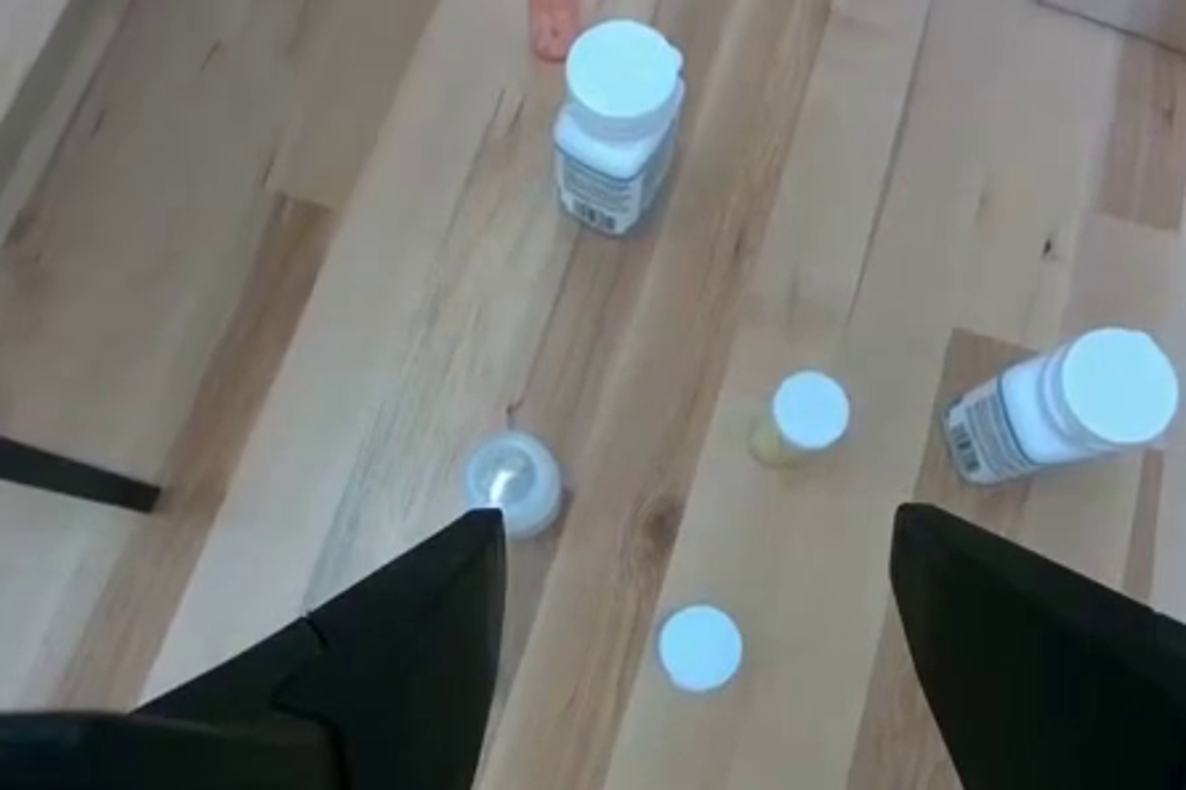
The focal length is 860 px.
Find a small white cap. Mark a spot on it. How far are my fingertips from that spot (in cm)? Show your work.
Where the fingertips would meet: at (698, 549), depth ~ 11.0 cm
Small white cap: at (698, 637), depth ~ 27.3 cm
Ahead = object depth - fingertip depth = 27.3 - 11.0 = 16.3 cm
Right of the fingertips ~ 1.5 cm
Down from the fingertips ~ 5.7 cm
Straight-line distance = sqrt(ahead**2 + right**2 + down**2) = sqrt(16.3**2 + 1.5**2 + 5.7**2) = 17.3 cm
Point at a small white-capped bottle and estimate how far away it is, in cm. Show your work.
Position in the image: (804, 418)
Edges: (768, 402), (833, 443)
Apparent size = sqrt((833 - 768)**2 + (443 - 402)**2) = 77 px
Actual size ~ 2.6 cm
Distance = focal length * actual size / apparent size = 860 * 2.6 / 77 = 29.0 cm
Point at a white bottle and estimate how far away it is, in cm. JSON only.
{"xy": [1080, 402], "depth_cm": 27.5}
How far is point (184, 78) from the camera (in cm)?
38.2
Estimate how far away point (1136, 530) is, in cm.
35.0
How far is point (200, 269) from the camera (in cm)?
36.1
